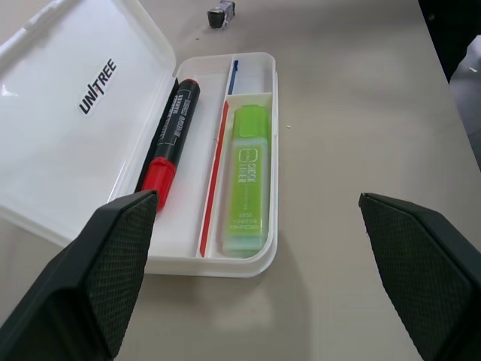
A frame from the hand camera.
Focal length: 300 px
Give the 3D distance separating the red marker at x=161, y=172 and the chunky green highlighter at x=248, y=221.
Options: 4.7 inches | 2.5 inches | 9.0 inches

2.5 inches

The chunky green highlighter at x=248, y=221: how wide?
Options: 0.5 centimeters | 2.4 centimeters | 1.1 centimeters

2.4 centimeters

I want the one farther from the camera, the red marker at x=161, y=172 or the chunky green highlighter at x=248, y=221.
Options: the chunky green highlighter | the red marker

the red marker

